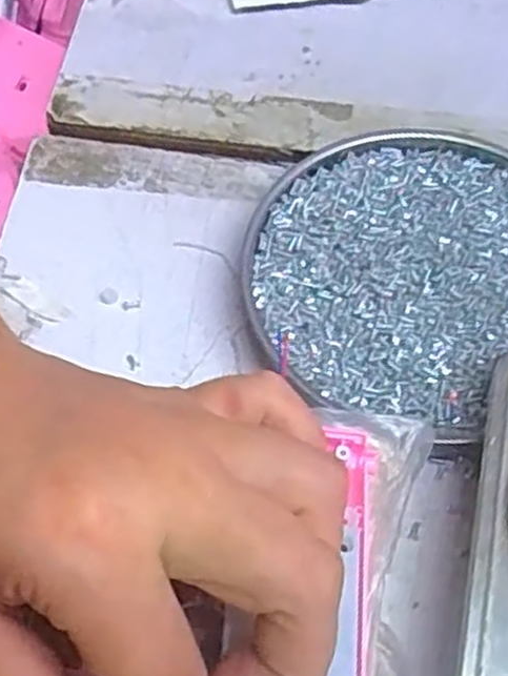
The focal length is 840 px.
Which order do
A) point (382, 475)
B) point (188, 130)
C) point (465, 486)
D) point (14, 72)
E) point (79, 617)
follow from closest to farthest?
point (79, 617) → point (382, 475) → point (465, 486) → point (188, 130) → point (14, 72)

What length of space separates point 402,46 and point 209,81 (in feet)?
0.303

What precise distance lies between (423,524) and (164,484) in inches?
5.58

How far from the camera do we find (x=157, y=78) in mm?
386

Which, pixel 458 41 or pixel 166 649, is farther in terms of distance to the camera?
pixel 458 41

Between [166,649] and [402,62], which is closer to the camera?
[166,649]

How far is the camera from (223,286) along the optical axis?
1.106 ft

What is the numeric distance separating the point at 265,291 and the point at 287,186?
47 mm

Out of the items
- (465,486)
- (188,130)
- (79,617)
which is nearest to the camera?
(79,617)

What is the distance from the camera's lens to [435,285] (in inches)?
12.93

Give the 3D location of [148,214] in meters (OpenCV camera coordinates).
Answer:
(-0.045, -0.052, 0.359)

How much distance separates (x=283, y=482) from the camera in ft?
0.634

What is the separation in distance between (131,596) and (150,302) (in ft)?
0.585

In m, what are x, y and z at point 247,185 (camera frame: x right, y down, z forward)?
(-0.003, -0.065, 0.366)

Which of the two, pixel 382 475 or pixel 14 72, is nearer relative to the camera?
pixel 382 475

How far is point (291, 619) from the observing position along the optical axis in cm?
17.6

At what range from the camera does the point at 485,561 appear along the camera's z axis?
24.9 centimetres

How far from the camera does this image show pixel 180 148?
37.5 centimetres

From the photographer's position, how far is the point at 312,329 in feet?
1.038

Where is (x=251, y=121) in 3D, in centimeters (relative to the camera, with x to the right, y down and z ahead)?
(-0.1, -9.4, 37.4)

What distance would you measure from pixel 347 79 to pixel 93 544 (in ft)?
0.924

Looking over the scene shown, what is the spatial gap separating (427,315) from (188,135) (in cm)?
13.4

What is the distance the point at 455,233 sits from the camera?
33.7 centimetres
